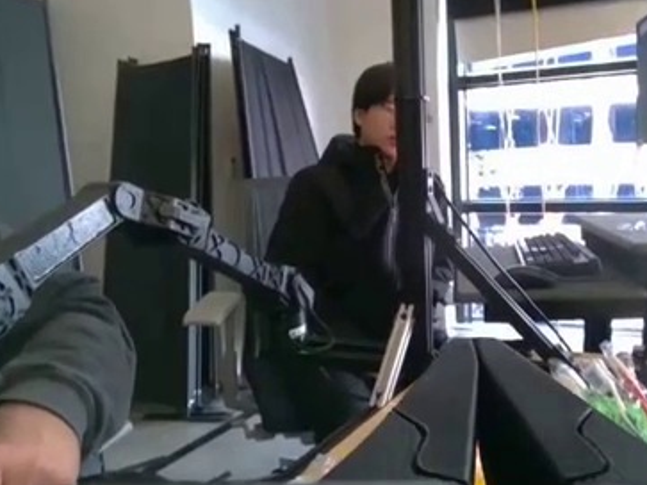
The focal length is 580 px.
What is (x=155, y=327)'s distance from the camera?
114.37 inches

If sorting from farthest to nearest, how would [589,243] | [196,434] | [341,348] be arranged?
[196,434], [589,243], [341,348]

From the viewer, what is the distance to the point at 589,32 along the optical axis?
10.174ft

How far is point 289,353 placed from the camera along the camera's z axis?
0.967 metres

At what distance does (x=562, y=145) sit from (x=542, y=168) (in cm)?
17.8

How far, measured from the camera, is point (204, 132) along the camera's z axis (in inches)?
104.43

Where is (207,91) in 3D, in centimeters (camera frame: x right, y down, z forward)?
(-49.1, -66.0, 268.5)

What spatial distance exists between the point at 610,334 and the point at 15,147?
6.298ft

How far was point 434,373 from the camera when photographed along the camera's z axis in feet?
0.279

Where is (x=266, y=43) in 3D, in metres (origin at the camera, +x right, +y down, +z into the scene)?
(-0.276, -1.022, 3.098)

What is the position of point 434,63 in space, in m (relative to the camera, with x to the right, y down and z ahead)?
(0.155, -0.248, 0.793)

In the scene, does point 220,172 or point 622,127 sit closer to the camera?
point 220,172

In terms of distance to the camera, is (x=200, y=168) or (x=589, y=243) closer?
(x=589, y=243)

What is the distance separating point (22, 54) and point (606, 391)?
2.170 meters

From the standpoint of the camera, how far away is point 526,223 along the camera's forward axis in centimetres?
341.6

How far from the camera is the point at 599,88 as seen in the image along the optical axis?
3148 millimetres

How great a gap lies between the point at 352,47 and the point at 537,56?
1.100m

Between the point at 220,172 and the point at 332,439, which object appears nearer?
the point at 332,439

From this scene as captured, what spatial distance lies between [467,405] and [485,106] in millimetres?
3660

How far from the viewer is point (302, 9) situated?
3.337 meters

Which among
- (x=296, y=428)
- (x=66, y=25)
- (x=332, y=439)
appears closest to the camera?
(x=332, y=439)

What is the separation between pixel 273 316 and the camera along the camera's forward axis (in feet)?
3.185

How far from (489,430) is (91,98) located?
308.0 cm
